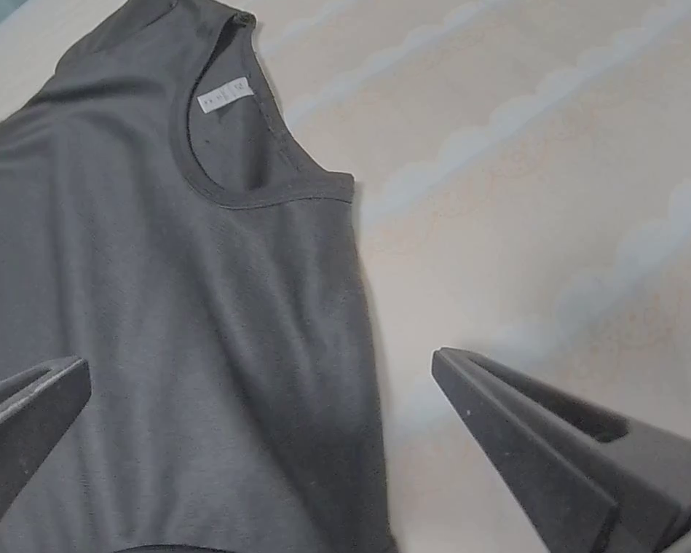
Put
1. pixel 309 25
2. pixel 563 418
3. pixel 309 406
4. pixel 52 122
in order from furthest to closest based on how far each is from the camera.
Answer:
pixel 52 122, pixel 309 25, pixel 309 406, pixel 563 418

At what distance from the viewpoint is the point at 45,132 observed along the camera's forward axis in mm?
257

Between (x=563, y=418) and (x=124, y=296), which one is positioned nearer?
(x=563, y=418)

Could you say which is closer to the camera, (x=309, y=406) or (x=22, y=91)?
(x=309, y=406)

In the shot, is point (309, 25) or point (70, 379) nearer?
point (70, 379)

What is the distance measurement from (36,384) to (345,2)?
0.885 ft

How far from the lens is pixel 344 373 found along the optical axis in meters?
0.13

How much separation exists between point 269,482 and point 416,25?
234mm

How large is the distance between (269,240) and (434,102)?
10.2 cm

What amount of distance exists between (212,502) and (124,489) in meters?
0.04

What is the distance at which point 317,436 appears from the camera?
0.416 feet

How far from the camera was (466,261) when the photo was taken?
143mm

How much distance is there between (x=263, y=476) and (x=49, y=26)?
2.564 feet

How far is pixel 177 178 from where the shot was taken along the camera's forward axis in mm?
190

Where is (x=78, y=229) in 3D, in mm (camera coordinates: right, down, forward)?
(-164, -22, 197)

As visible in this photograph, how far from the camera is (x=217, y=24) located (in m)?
0.23

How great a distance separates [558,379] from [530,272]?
37 millimetres

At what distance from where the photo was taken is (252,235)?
0.16 metres

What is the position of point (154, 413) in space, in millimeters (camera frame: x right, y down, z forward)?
(-75, 60, 144)

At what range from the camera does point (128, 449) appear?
0.14 metres

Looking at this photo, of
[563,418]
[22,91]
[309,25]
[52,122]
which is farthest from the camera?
[22,91]

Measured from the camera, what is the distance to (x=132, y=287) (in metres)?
0.17

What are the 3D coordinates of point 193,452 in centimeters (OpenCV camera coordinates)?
(-5.3, 6.9, 13.4)
